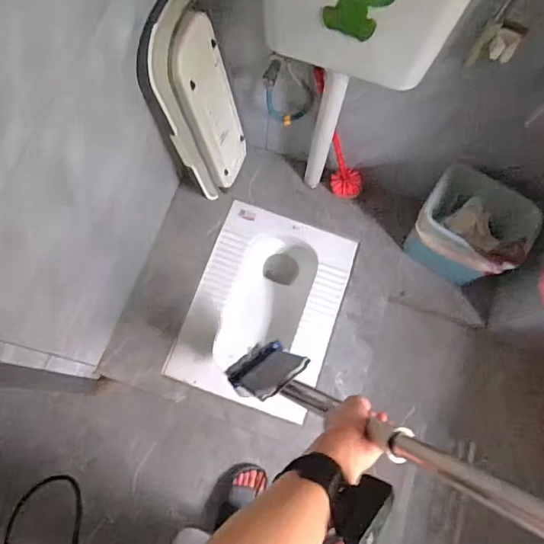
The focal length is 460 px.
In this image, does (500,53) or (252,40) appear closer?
(500,53)

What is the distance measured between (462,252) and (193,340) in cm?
74.7

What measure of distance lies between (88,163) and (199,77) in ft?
1.106

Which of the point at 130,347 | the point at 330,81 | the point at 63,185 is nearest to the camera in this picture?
the point at 63,185

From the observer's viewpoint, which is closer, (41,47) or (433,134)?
(41,47)

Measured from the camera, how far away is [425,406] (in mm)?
1355

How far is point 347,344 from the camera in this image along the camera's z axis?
130.5cm

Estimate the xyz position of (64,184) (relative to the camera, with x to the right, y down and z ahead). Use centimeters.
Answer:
(-35.3, -14.9, 78.2)

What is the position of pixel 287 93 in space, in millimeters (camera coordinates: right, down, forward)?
(38, -439, 1131)

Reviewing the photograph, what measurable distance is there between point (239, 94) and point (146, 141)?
336 mm

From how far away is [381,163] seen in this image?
1.338 m

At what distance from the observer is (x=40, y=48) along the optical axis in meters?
0.612

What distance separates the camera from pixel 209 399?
125.7cm

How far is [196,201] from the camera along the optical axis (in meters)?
1.348

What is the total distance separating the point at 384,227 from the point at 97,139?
2.868ft

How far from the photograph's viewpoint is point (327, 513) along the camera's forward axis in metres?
0.409

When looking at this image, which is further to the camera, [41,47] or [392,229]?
[392,229]

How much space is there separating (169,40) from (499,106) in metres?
0.777

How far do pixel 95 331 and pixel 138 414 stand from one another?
27.5 cm

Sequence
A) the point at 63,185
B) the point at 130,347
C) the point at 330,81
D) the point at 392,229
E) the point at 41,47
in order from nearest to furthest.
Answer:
the point at 41,47, the point at 63,185, the point at 330,81, the point at 130,347, the point at 392,229

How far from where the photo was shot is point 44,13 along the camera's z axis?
59.5 centimetres

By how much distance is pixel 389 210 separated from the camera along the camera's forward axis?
4.531 feet

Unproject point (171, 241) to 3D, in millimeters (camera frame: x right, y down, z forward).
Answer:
(-292, -89, 1332)
